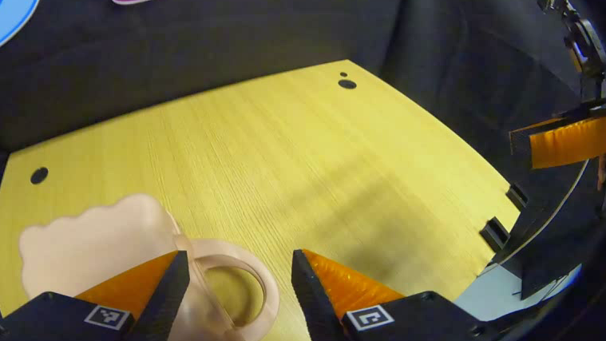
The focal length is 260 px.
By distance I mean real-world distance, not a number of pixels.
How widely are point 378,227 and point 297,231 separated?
14.7 centimetres

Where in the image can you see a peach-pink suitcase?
(90,243)

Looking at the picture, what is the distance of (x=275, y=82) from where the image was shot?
67.6 centimetres

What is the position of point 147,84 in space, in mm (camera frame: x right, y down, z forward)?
(-325, -205, 447)

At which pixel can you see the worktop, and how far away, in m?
[322,168], 0.514 m

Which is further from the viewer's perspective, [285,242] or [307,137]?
[307,137]

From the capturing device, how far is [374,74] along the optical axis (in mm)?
862

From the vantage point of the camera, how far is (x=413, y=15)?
66.2 cm

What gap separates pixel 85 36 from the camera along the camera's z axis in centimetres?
27.0

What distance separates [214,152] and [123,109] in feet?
0.824

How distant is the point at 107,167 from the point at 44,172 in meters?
0.186

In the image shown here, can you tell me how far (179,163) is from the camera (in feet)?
1.530

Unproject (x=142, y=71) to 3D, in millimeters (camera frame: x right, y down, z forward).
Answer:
(-319, -225, 414)

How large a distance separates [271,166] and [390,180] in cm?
24.8

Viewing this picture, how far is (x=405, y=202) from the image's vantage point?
0.493 m

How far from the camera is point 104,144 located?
0.450 metres

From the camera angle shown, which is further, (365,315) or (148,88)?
(148,88)

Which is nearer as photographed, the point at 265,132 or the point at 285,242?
the point at 285,242

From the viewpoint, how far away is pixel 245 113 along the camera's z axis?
22.89 inches
